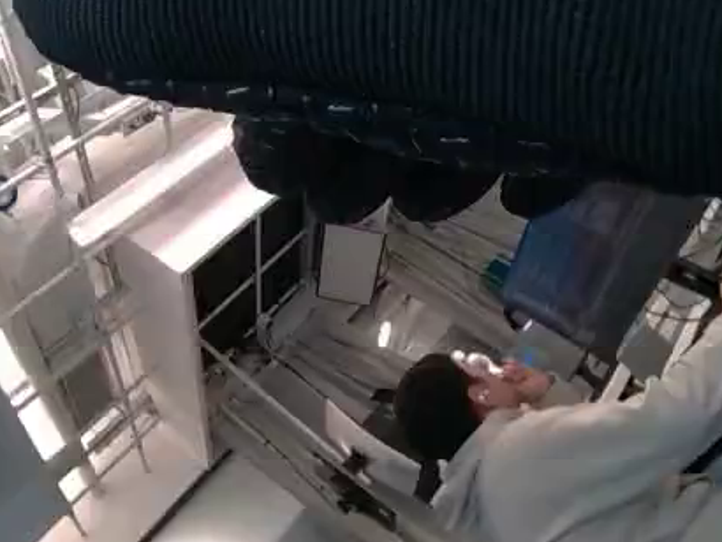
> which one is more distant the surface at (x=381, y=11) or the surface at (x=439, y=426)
surface at (x=439, y=426)
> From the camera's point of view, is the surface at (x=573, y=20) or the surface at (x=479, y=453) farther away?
surface at (x=479, y=453)
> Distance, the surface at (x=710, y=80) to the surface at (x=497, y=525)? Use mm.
1176
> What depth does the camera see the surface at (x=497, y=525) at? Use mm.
1137
